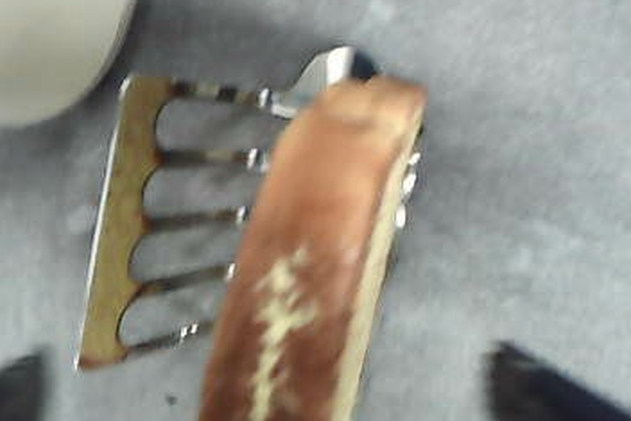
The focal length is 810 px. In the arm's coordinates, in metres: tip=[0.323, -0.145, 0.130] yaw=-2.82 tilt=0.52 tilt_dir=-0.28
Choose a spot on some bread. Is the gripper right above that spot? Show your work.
Bread: at (289, 339)
Spot straight below the gripper: (269, 371)
Gap right in the picture ≈ 0.013 m
Gap up in the picture ≈ 0.011 m
Picture right, in the arm's axes = (cos(yaw), sin(yaw)) = (cos(-2.82), sin(-2.82)) = (-0.949, -0.316)
Picture up, in the arm's axes = (-sin(yaw), cos(yaw)) = (0.316, -0.949)
Move = gap right · picture right + gap up · picture up = 0.013 · (-0.949, -0.316) + 0.011 · (0.316, -0.949) = (-0.009, -0.015) m
New position = tip + move = (0.323, -0.145) + (-0.009, -0.015) = (0.314, -0.160) m
Distance to move = √((-0.009)² + (-0.015)²) = 0.017 m
Lined up (within 0.02 m)? 0.017 < 0.02, so yes
